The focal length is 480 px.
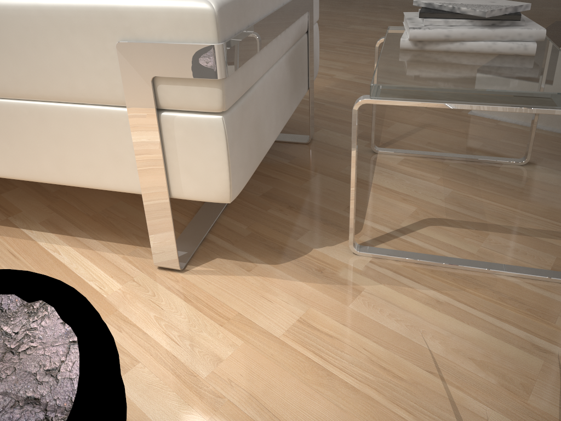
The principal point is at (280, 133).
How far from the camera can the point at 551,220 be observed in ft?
3.82

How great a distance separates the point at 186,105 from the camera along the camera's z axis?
869 mm

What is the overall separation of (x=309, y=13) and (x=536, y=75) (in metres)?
0.71

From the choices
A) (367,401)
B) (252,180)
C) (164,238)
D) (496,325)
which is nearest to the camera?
(367,401)

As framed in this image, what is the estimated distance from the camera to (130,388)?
0.78m

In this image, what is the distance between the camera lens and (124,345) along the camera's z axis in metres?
0.86

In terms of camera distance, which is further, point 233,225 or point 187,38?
point 233,225

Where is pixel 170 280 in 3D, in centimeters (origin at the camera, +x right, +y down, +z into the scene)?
(-23, 31, 102)

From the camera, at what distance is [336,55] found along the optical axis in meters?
2.67

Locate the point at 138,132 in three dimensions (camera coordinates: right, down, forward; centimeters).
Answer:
(-27, 0, 91)

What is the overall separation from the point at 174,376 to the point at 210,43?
0.56m

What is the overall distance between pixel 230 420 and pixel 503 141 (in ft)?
4.10

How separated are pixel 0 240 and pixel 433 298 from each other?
1010mm

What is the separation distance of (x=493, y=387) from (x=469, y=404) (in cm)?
6

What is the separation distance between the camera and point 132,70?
2.82 feet

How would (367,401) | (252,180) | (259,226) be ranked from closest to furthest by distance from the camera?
1. (367,401)
2. (259,226)
3. (252,180)

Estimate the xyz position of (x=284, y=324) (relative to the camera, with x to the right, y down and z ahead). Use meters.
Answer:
(0.01, 0.35, 0.89)

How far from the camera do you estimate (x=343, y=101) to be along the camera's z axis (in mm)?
1987

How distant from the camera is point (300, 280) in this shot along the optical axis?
100 cm

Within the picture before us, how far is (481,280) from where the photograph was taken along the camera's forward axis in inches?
38.7

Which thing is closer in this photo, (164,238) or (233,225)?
(164,238)

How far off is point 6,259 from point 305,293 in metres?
0.69

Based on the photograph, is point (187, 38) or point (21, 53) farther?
point (21, 53)
